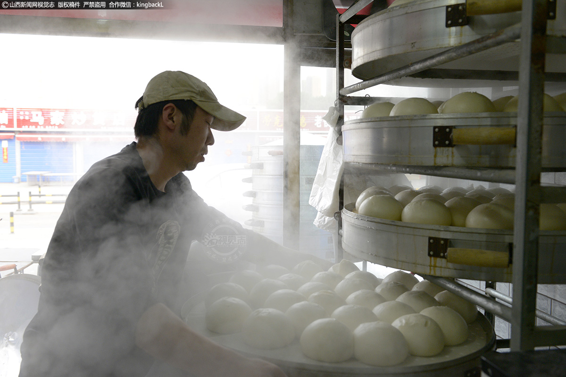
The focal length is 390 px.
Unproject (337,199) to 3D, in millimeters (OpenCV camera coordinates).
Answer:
(326, 63, 2301)

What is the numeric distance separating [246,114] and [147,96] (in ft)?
6.73

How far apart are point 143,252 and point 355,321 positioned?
0.59 m

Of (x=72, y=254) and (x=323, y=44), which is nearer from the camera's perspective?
(x=72, y=254)

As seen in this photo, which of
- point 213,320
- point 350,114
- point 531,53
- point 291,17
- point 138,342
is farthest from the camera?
point 350,114

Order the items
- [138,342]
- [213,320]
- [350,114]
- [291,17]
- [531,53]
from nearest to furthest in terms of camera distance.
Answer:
[531,53], [138,342], [213,320], [291,17], [350,114]

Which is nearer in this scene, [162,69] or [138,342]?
[138,342]

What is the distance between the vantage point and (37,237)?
3.10 meters

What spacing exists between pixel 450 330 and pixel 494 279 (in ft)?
0.69

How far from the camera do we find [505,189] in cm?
140

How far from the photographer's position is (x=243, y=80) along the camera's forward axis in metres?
3.15

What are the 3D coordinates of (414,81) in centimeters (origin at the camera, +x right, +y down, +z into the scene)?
(52, -42, 153)

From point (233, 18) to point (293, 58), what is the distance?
0.53 metres

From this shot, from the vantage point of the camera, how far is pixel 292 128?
2980 millimetres

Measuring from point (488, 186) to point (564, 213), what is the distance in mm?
1470

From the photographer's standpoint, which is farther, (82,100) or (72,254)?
(82,100)

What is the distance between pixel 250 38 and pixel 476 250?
246cm

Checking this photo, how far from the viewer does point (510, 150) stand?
0.88 m

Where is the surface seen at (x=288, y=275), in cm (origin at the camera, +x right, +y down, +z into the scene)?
(2, 32, 143)

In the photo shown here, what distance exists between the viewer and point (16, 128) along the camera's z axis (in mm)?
3230

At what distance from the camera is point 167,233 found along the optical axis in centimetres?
126

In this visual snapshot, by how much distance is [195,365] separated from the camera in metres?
0.89

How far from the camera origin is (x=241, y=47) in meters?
3.01
